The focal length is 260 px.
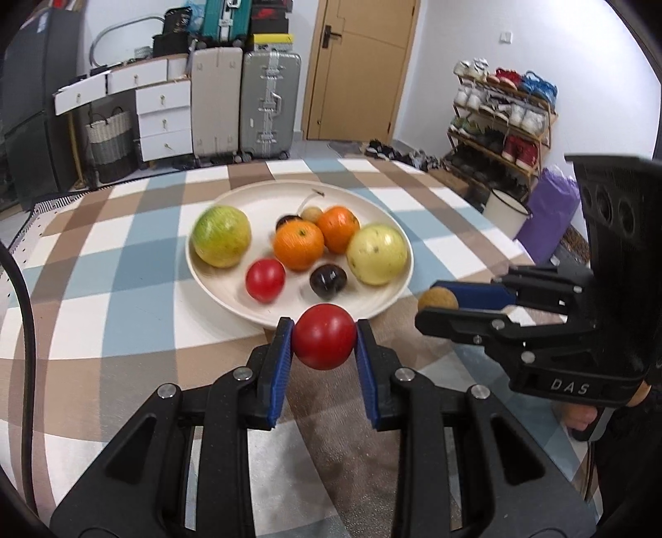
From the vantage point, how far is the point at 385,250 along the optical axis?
183 millimetres

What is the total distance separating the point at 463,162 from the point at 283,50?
1389 millimetres

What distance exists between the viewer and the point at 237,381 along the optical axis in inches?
3.01

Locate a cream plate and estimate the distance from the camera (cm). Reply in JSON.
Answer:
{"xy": [364, 298], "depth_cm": 20.1}

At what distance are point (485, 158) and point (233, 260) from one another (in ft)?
5.749

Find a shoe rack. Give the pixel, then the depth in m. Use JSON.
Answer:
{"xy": [501, 120], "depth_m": 1.008}

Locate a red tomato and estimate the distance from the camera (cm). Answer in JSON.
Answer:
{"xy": [324, 342], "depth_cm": 10.0}

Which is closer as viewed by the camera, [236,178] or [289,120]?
[236,178]

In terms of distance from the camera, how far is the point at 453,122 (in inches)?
52.68

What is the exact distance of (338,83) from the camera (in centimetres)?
178.8

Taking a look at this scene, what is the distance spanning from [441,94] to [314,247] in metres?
2.183

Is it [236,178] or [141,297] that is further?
[236,178]

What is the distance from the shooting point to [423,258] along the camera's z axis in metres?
0.259

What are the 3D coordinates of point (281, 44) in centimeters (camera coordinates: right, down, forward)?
(-26.7, -134.9, 116.4)

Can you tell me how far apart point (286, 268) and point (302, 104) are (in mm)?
2087

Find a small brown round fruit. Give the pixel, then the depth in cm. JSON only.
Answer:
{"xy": [437, 299], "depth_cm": 14.1}

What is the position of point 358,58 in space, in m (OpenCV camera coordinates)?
(0.302, -1.707, 1.653)

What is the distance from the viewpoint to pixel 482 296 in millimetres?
141

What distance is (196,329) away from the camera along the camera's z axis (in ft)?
0.527

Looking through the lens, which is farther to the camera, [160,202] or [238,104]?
[238,104]

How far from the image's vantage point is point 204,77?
1.062 m

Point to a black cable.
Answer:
[25,331]
